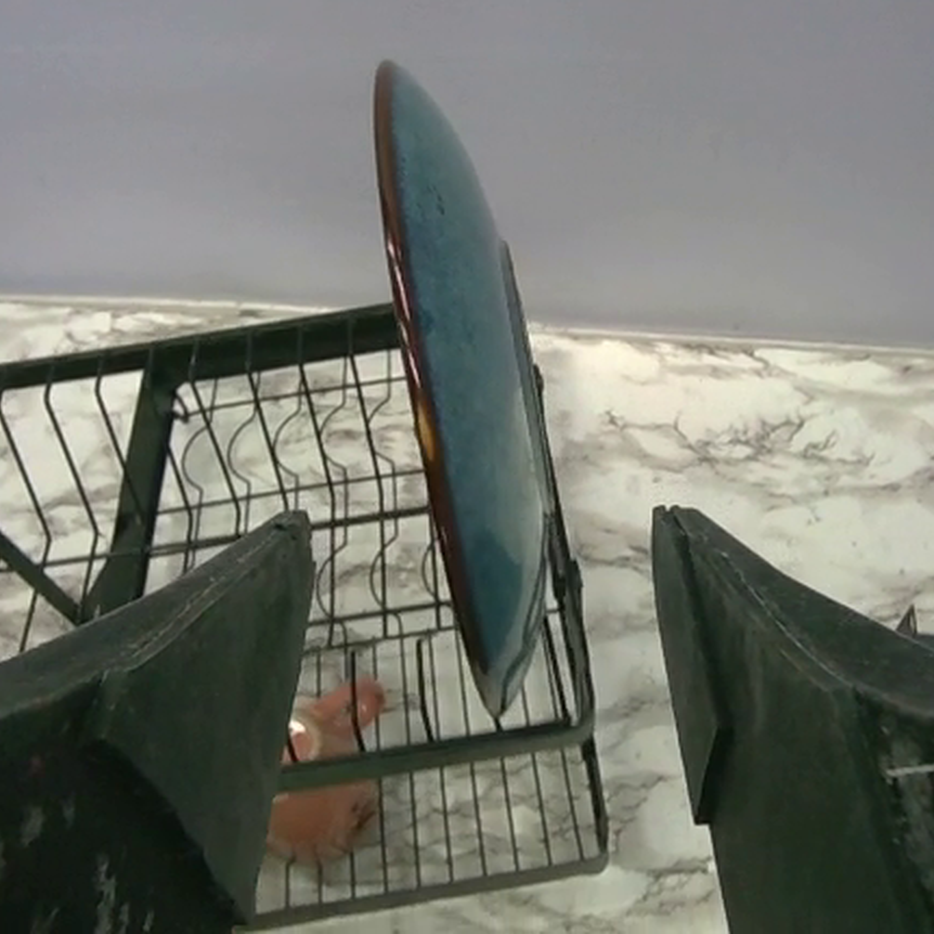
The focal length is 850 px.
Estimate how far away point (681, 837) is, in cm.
47.5
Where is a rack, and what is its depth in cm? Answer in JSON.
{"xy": [72, 480], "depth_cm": 66.3}
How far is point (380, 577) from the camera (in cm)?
58.8
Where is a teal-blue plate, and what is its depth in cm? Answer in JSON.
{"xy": [462, 328], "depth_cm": 19.9}
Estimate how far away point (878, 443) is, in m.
0.630
